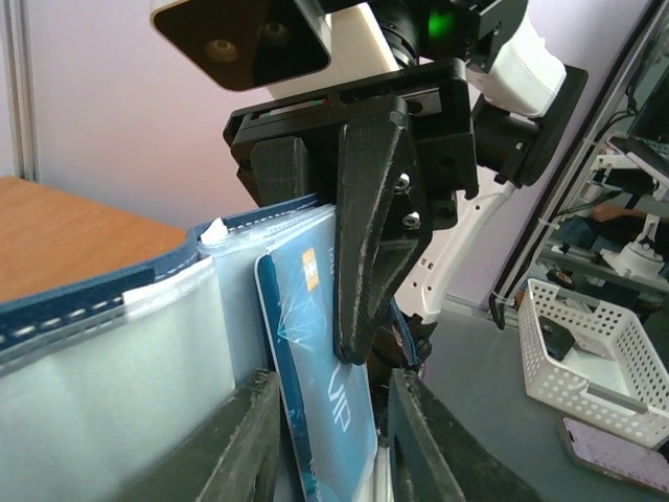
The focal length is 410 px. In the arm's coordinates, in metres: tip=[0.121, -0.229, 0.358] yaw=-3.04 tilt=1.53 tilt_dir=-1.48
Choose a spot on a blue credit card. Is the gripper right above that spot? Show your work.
Blue credit card: pixel (326, 391)
Going straight down, the gripper lands at: (323, 420)
Offset right in the picture ≈ 0.001 m
Offset up in the picture ≈ 0.010 m
Picture right, in the arm's axes = (cos(yaw), sin(yaw)) = (cos(-3.04), sin(-3.04)) = (-0.995, -0.101)
Picture up, in the arm's axes = (-sin(yaw), cos(yaw)) = (0.101, -0.995)
Move = offset right × picture right + offset up × picture up = 0.001 × (-0.995, -0.101) + 0.010 × (0.101, -0.995) = (0.000, -0.010) m
Target = tip + move = (0.121, -0.229) + (0.000, -0.010) = (0.121, -0.239) m
Distance to move = √(0.000² + (-0.010)²) = 0.010 m
Lined up (within 0.02 m)? 0.010 < 0.02, so yes
